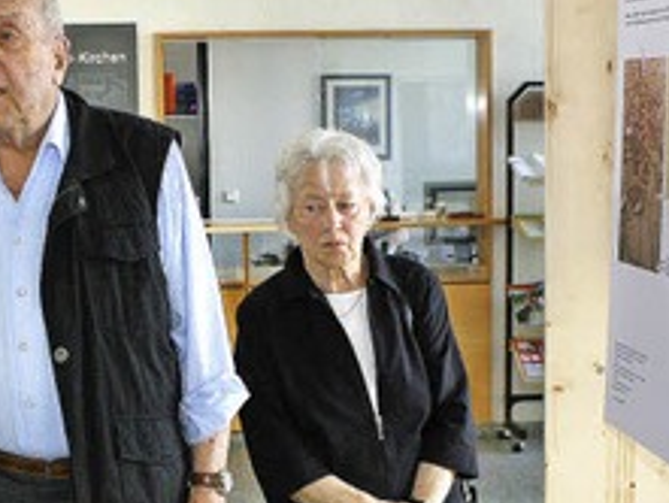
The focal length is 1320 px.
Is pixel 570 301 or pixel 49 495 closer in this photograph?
pixel 49 495

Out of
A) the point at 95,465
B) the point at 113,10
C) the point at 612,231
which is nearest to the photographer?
the point at 95,465

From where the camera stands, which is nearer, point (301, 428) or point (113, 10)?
point (301, 428)

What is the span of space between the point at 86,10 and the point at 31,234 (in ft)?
15.5

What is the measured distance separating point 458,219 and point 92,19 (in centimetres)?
207

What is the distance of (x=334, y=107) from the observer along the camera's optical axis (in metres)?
6.67

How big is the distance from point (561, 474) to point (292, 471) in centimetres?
55

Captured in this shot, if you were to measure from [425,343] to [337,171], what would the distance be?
1.22ft

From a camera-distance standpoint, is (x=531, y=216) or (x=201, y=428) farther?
(x=531, y=216)

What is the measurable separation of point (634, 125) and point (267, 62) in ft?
15.1

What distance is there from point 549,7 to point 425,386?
0.76 metres

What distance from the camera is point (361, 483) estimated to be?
242 cm

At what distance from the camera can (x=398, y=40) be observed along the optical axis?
656 cm

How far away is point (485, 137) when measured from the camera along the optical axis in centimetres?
661

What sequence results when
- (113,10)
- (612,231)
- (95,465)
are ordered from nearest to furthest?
(95,465) < (612,231) < (113,10)

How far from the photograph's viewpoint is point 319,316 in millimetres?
2449

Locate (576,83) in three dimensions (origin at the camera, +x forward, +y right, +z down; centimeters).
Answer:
(247, 45, -31)

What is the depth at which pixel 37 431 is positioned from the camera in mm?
1904

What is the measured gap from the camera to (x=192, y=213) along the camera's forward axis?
202cm

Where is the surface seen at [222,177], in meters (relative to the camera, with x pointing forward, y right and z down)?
(6.71, -0.57, -0.38)

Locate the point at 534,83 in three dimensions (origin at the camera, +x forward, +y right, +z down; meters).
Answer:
(6.47, 0.98, -0.82)

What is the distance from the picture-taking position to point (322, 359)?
2.43 m

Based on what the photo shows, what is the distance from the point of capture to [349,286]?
2533 millimetres
